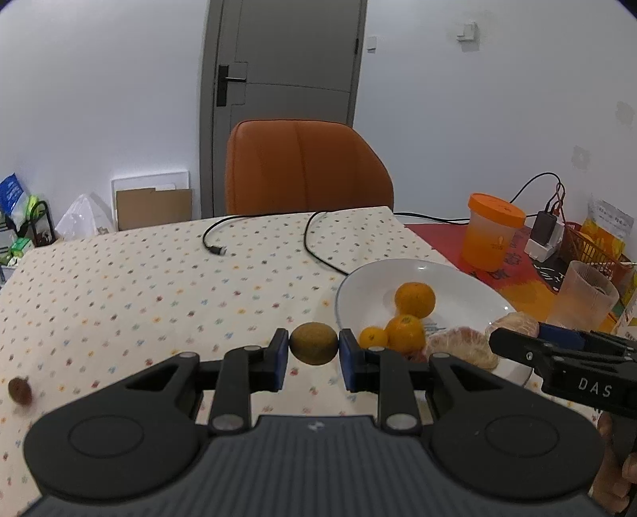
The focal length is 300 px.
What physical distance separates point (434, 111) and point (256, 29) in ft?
3.369

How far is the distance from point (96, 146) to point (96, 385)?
1.598 m

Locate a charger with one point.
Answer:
(548,235)

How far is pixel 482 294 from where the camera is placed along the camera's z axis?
1.016 ft

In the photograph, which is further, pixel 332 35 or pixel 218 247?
pixel 332 35

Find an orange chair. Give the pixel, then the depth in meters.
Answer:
(302, 167), 0.683 meters

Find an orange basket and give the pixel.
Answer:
(589, 250)

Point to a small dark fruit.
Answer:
(20, 391)

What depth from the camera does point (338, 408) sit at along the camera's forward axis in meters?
0.210

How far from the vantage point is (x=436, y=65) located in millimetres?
944

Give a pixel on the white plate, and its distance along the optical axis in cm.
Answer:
(450, 274), 33.4 cm

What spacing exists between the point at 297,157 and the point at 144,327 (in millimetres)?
535

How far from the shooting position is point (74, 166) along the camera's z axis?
3.839 feet

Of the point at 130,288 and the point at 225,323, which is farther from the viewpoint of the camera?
the point at 130,288

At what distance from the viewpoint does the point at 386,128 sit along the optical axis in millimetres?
1366

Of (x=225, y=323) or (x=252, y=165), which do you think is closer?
(x=225, y=323)

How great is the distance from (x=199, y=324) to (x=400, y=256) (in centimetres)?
29.8

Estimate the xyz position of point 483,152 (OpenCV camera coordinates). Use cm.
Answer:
(58.1, -39.4, 85.8)

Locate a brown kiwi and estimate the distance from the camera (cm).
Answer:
(313, 343), 14.0 cm

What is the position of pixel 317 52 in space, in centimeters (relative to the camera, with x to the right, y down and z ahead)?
(0.9, -119.7, 135.2)

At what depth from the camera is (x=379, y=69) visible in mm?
1307

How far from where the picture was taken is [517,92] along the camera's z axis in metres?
0.651

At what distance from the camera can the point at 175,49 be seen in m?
1.092
